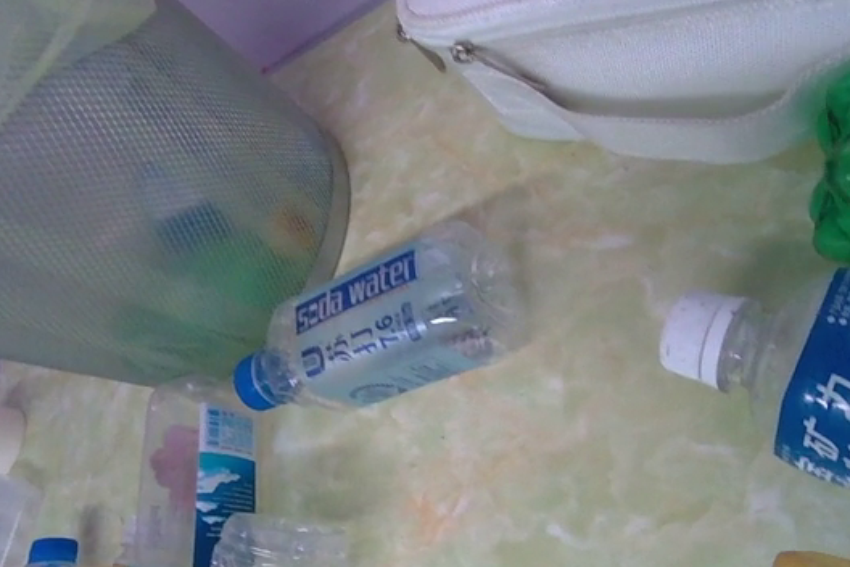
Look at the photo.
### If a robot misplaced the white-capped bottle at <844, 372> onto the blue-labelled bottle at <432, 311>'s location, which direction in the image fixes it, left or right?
right

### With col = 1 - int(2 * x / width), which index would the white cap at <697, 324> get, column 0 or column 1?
column 0

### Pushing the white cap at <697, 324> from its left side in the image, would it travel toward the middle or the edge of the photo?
the edge

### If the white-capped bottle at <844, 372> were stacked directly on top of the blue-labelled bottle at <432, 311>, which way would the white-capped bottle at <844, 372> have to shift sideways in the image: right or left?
left

